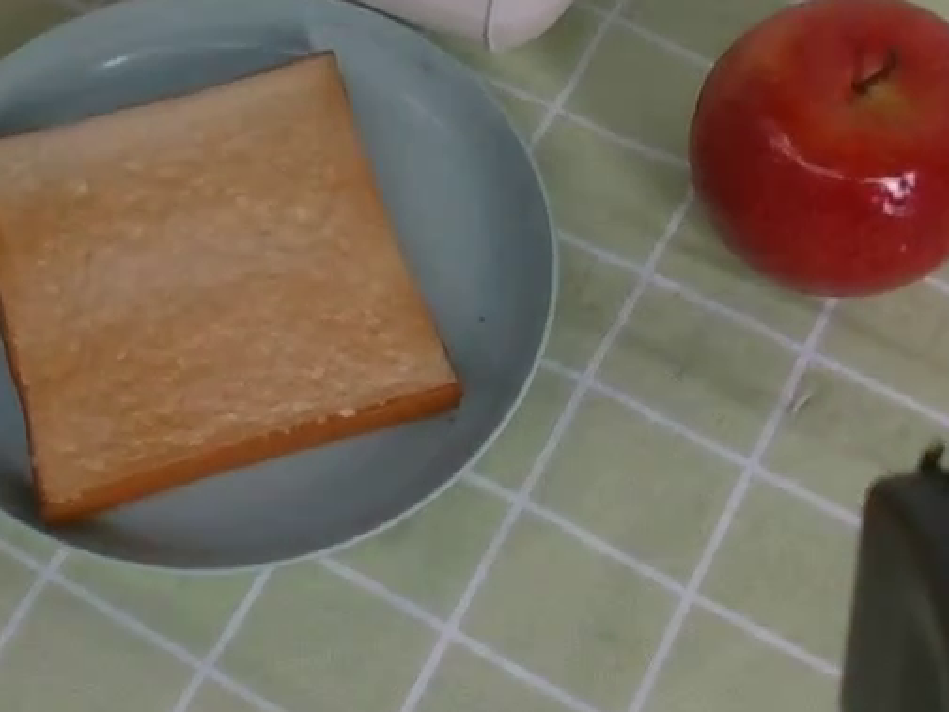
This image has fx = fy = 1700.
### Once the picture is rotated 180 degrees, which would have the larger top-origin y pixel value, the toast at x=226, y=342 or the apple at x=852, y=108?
The apple.

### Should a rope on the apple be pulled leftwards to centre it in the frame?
Yes.

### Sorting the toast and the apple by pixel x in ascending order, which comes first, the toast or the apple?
The toast.

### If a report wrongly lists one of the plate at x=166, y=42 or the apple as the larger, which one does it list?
The apple.

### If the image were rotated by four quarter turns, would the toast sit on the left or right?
Left.

